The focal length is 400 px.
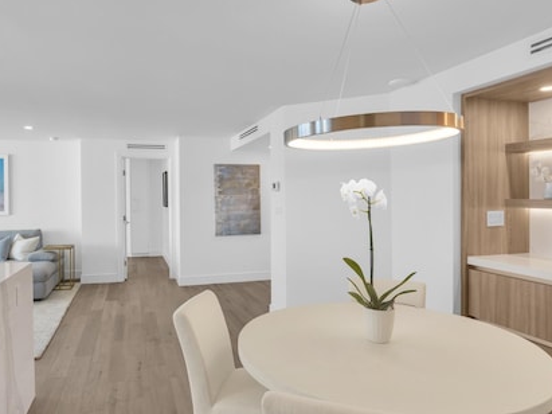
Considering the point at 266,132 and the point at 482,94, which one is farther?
the point at 266,132

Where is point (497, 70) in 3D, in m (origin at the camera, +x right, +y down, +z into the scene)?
(1.44, -0.90, 2.71)

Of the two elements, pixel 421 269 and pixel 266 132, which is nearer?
pixel 421 269

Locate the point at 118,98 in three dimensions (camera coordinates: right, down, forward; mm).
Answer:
(-1533, -1051, 3682)

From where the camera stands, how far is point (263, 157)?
653cm

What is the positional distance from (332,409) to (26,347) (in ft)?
7.20

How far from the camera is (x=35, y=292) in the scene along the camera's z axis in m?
4.89

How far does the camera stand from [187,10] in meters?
1.98

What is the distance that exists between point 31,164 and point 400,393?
6.65 meters

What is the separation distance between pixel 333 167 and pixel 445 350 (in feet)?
8.25

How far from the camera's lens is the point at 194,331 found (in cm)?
173

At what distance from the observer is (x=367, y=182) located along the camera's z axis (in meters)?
1.72

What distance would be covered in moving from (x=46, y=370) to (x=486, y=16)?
3830 millimetres

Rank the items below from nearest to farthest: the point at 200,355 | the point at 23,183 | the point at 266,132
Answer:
the point at 200,355 < the point at 266,132 < the point at 23,183

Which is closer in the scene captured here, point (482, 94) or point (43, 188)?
point (482, 94)

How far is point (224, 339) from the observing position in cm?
208

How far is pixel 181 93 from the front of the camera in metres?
3.56

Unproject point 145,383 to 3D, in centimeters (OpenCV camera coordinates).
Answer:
(-97, 130, 289)

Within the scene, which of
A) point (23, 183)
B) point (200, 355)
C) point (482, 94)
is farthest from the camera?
point (23, 183)

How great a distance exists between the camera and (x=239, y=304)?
5.06 meters

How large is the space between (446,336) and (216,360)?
1045mm

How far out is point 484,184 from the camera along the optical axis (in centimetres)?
315

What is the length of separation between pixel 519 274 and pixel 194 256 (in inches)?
174
